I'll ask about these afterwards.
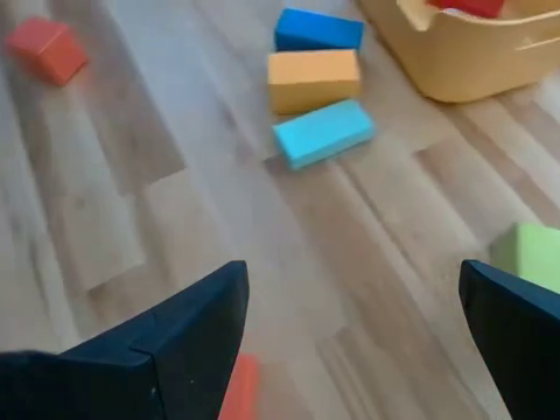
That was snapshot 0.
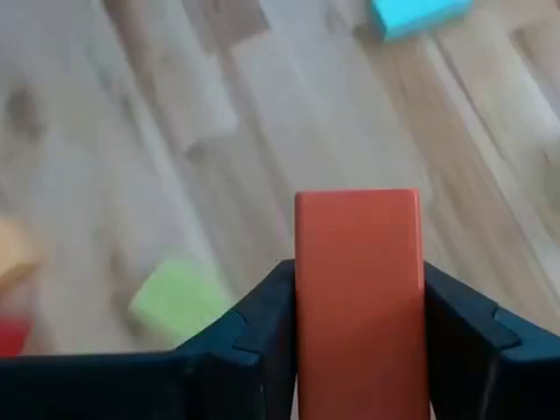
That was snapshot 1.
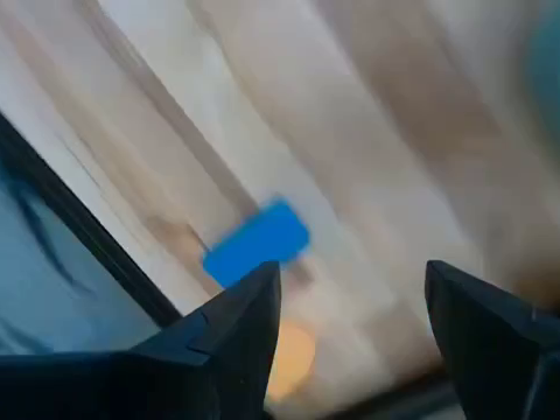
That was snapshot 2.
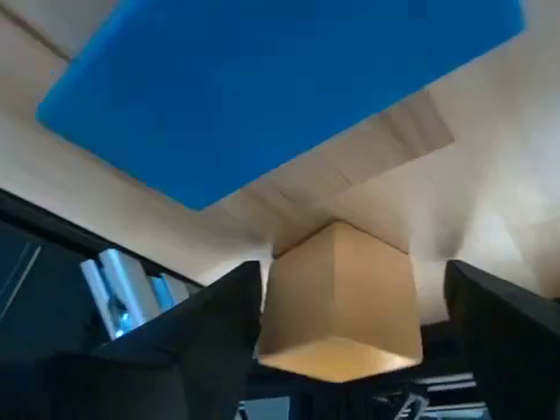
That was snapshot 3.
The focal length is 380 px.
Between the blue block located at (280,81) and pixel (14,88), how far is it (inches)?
2.0 inches

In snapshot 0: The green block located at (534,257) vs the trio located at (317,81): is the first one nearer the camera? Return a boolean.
true

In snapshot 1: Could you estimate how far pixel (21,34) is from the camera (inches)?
9.5 inches

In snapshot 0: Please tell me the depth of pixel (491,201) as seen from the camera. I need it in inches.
9.1 inches

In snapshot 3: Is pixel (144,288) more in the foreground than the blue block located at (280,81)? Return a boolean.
false

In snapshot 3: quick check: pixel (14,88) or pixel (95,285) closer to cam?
pixel (14,88)

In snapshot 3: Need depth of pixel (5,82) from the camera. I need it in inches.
2.8 inches

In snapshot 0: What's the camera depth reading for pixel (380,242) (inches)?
8.8 inches

